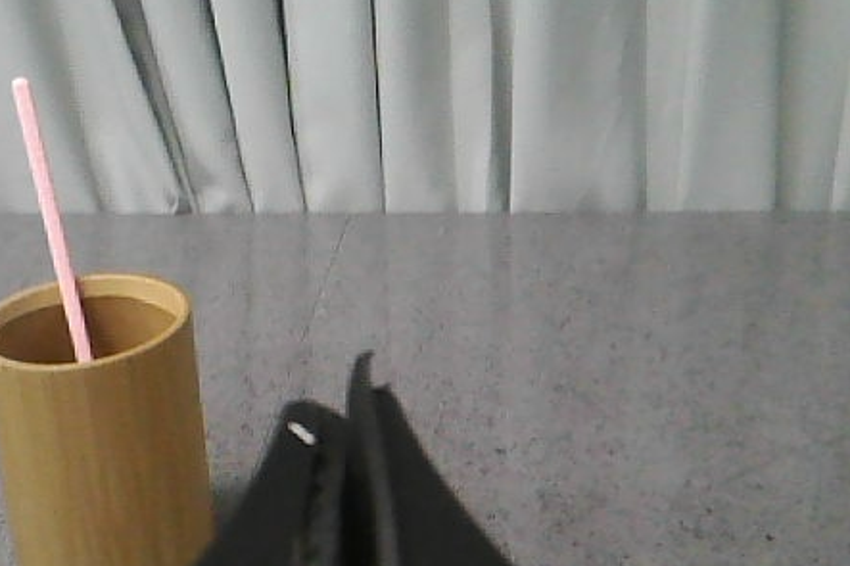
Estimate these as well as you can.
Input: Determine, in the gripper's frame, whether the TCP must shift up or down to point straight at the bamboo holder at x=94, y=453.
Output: down
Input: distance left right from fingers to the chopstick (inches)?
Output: left 4.6 inches
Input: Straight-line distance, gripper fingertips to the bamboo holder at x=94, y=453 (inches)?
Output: 9.6 inches
